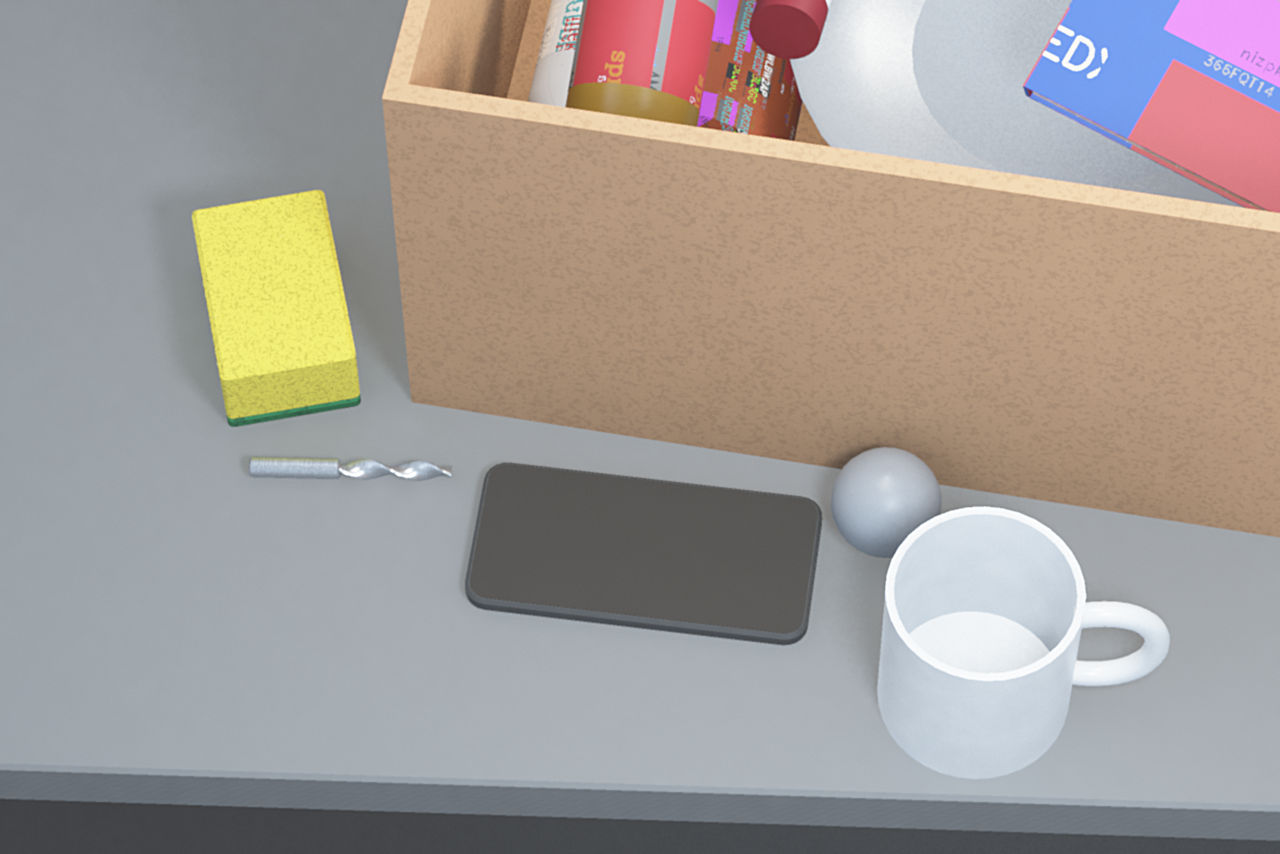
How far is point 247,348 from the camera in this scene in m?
1.821

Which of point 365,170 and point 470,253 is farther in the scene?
point 365,170

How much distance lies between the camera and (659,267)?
1.730 metres

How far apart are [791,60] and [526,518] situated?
0.743 ft

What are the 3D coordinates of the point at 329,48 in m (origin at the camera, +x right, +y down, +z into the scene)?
(-0.141, -0.171, 1.954)

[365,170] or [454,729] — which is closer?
[454,729]

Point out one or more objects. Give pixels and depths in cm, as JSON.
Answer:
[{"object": "sponge", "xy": [276, 308], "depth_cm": 183.1}, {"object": "phone", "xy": [644, 553], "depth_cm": 180.4}]

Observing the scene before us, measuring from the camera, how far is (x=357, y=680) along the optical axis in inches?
70.16

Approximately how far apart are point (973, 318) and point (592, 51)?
0.188 meters

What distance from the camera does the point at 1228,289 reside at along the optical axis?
1.669m

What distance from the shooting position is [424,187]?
1.713m

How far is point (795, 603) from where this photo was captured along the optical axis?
1.791 meters

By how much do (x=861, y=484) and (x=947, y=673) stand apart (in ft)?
0.397

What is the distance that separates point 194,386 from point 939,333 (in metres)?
0.337

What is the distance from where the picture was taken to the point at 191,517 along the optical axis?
1.824 meters

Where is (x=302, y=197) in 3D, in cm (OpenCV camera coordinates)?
(-14.5, -9.9, 186.1)

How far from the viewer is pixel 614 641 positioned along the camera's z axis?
179.1 cm
